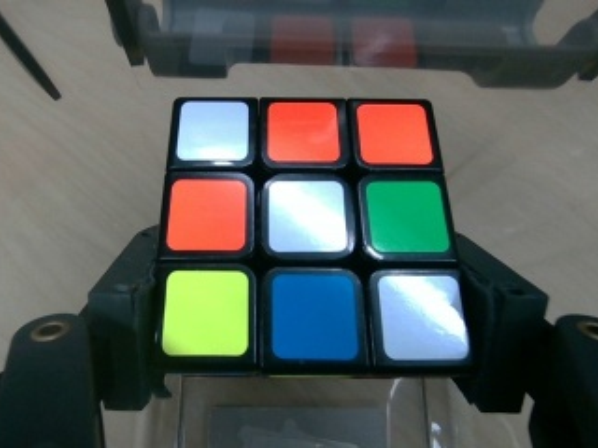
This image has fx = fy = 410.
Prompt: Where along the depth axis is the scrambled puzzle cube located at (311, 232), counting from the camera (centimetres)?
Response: About 8.1 centimeters

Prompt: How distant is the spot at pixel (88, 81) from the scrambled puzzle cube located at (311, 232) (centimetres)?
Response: About 17.8 centimeters

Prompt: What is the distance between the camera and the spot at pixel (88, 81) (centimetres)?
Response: About 19.8 centimeters

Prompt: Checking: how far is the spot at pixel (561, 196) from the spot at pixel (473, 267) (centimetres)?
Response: About 16.0 centimeters

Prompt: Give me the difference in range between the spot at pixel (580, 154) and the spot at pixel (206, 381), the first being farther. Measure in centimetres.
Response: About 5.5 centimeters

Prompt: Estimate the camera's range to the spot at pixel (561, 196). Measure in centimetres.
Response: About 20.8 centimeters

